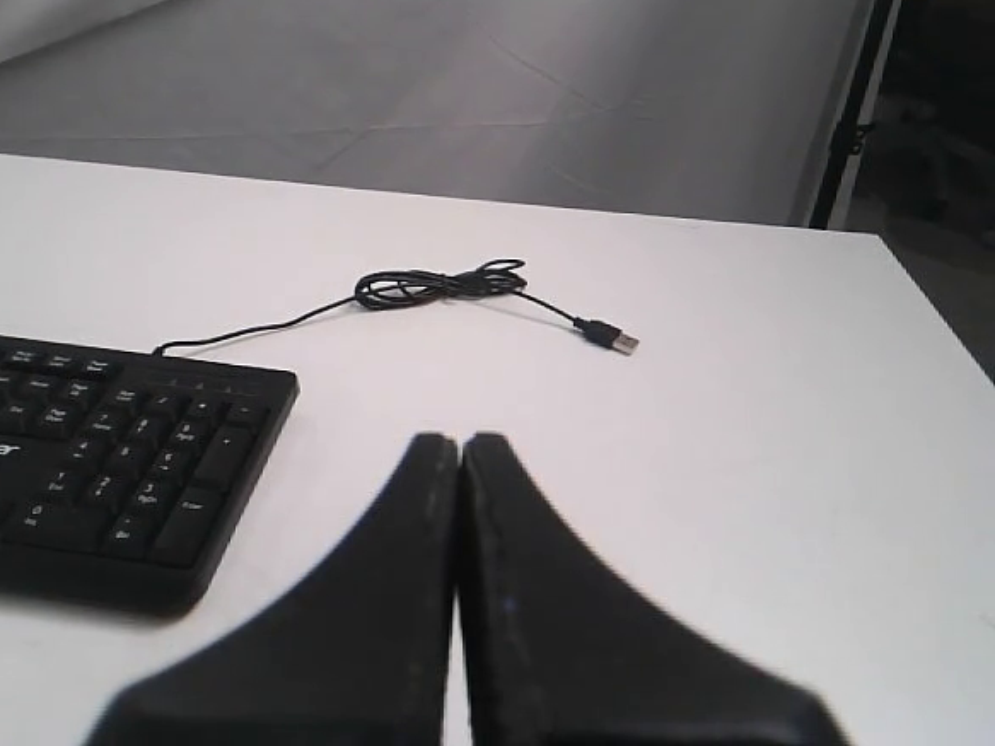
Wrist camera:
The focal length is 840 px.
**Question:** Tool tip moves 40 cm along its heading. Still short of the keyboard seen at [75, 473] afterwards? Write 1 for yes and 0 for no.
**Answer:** 0

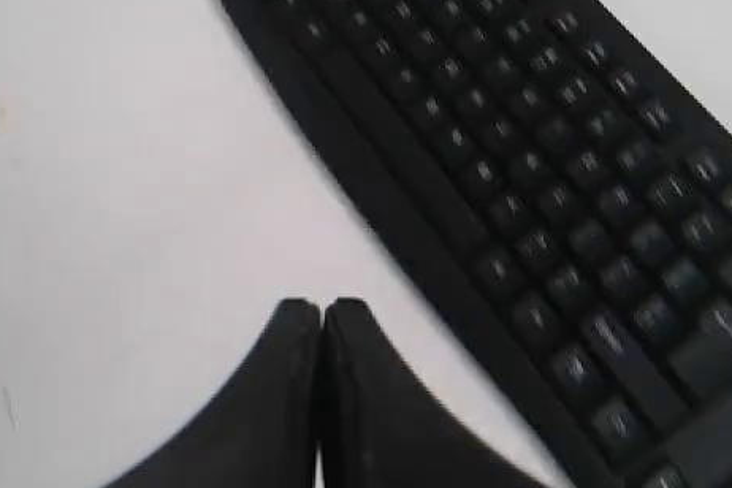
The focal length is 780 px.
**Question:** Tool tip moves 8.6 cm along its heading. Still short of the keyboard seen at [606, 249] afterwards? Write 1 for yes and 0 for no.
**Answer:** 1

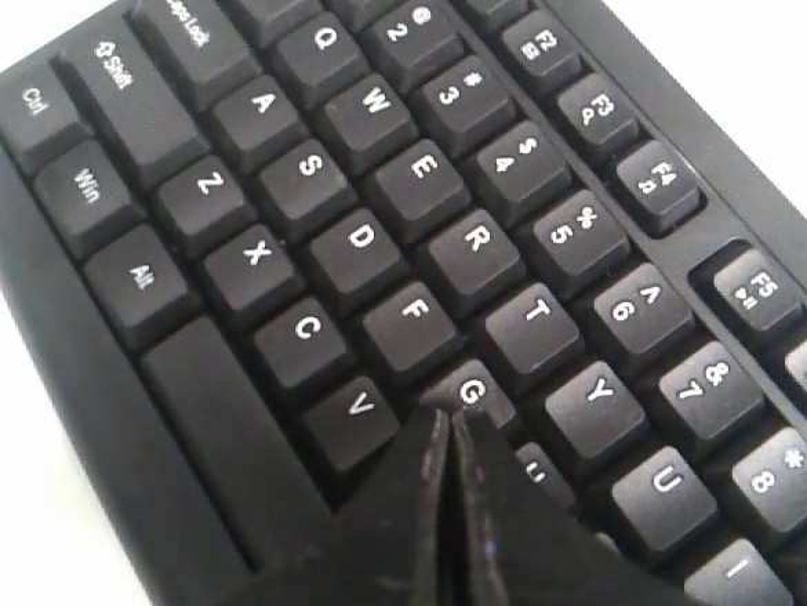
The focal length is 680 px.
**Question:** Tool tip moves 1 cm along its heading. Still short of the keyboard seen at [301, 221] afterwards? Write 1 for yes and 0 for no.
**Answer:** 1

